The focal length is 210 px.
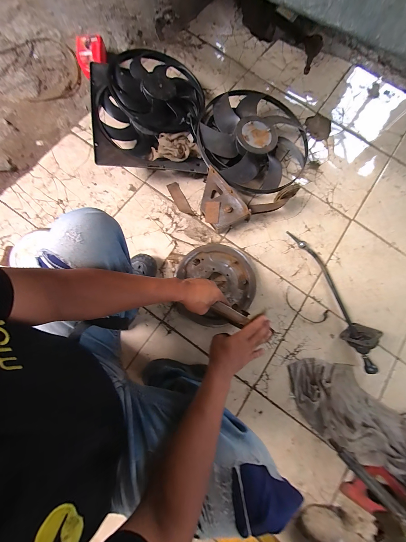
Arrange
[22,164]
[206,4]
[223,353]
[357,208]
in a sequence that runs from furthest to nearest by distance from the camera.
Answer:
[206,4]
[357,208]
[22,164]
[223,353]

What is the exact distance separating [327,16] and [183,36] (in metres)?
0.861

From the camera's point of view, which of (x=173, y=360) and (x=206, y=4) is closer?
(x=173, y=360)

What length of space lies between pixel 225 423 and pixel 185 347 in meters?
0.362

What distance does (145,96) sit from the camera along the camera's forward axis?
2.552 feet

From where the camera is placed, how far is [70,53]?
87.4 cm

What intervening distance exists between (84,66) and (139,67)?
238 mm

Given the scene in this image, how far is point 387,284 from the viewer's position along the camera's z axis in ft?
2.660

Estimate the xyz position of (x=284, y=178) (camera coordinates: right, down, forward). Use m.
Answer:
(0.347, -0.391, 0.874)

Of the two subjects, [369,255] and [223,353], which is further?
[369,255]

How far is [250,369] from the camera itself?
0.735m

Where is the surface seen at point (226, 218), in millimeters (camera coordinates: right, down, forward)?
(89, -198, 772)

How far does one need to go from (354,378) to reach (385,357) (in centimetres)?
14.9

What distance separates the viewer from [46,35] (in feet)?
2.845

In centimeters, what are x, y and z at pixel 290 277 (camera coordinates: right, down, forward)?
(34.5, 2.7, 81.0)

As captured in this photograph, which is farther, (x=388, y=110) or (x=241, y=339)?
(x=388, y=110)

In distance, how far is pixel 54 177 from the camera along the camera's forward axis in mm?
792

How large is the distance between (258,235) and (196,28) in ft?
3.244

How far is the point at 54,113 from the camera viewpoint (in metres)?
0.826

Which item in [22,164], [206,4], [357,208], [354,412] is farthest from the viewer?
[206,4]

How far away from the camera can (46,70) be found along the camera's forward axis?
2.872ft

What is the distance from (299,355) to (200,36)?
1446 millimetres

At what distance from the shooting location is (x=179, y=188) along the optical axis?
843 mm
